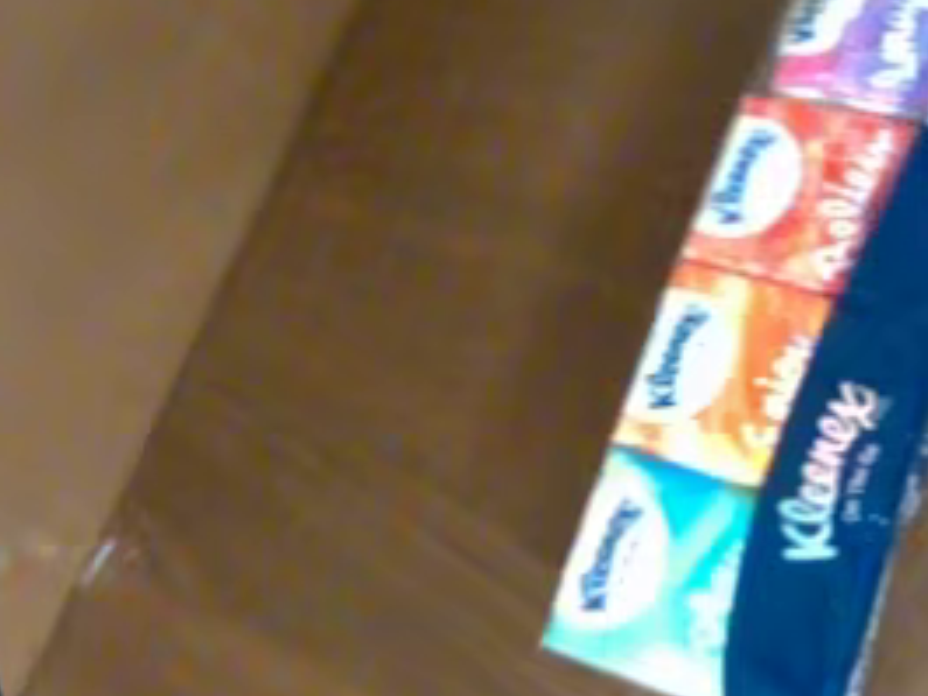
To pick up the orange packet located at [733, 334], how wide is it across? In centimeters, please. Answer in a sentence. The breadth of the orange packet located at [733, 334] is about 4.2 cm.
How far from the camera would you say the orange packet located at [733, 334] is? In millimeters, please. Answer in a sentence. The orange packet located at [733, 334] sits 295 mm from the camera.
